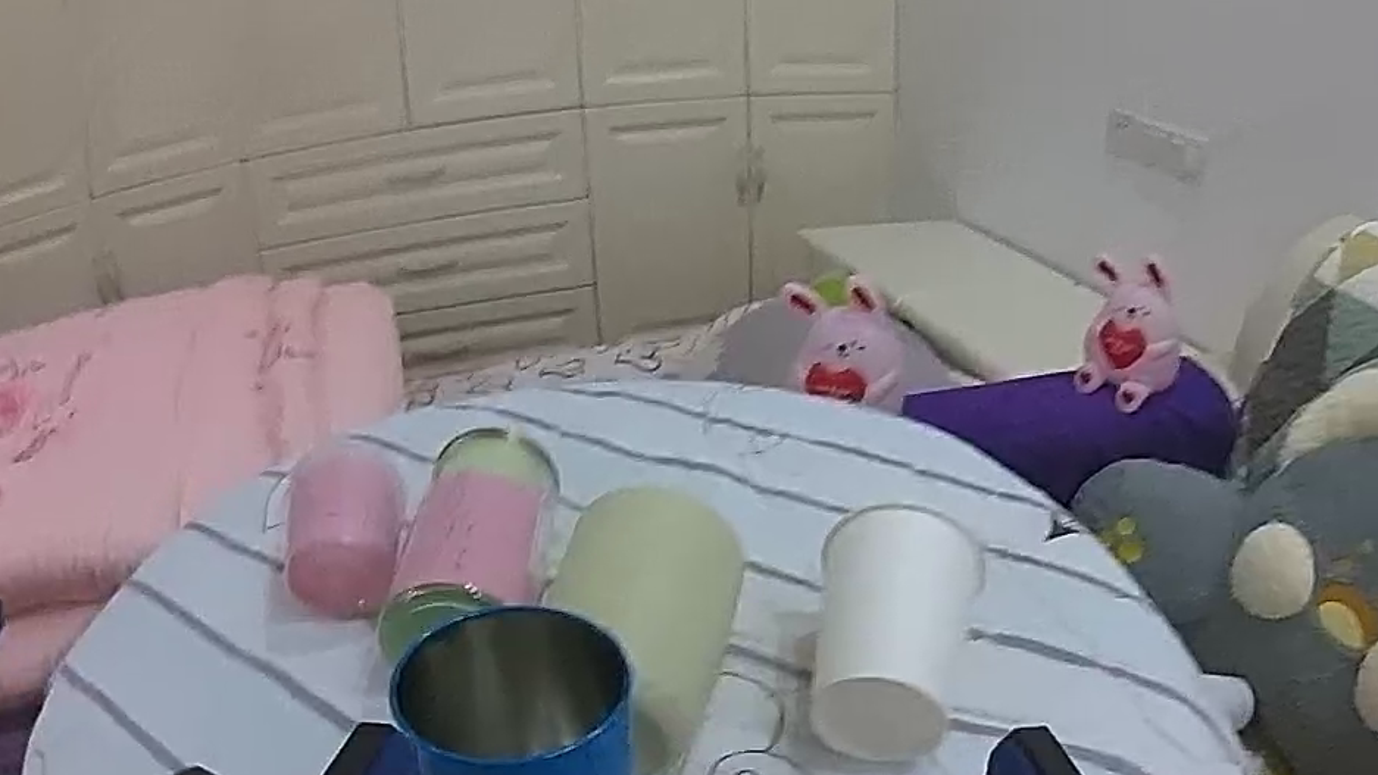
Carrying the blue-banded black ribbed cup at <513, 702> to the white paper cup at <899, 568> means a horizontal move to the right in the frame.
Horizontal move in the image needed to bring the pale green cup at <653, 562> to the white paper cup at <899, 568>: right.
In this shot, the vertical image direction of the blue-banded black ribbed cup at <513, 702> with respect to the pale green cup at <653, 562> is down.
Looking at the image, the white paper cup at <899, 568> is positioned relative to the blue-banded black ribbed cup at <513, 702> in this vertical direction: up.
